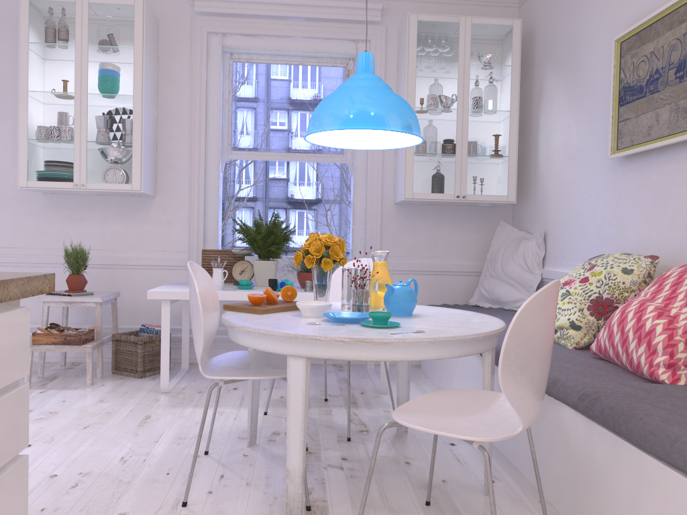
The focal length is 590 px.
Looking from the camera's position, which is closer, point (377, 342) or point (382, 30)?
point (377, 342)

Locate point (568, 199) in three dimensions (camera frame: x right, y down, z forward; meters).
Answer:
(1.40, -0.36, 3.71)

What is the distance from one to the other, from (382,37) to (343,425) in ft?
9.72

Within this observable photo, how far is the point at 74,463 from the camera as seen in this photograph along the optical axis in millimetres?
2436

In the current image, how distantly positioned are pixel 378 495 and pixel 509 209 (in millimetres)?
3003

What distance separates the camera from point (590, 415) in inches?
73.2

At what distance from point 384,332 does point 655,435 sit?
2.75 ft

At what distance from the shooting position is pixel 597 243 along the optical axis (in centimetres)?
334

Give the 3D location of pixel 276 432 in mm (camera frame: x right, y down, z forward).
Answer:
(-323, 848, 2876)

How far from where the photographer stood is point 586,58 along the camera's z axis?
11.6 feet

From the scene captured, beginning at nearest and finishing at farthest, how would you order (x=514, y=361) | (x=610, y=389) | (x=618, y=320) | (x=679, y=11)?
(x=514, y=361)
(x=610, y=389)
(x=618, y=320)
(x=679, y=11)

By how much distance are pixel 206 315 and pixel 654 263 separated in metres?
1.91

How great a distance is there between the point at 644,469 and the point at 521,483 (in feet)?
2.67

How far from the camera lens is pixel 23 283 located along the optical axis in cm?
124

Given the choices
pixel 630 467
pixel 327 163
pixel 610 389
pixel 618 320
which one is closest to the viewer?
pixel 630 467

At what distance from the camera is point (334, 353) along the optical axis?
1.92 meters

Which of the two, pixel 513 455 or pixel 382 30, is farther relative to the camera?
pixel 382 30

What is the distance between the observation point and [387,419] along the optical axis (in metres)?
3.14

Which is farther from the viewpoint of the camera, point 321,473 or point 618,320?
point 321,473

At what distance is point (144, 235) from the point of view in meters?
4.45

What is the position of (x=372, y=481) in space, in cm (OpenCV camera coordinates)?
(11, 87, 232)

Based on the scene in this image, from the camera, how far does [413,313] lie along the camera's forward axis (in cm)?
257

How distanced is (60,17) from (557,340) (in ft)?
12.2
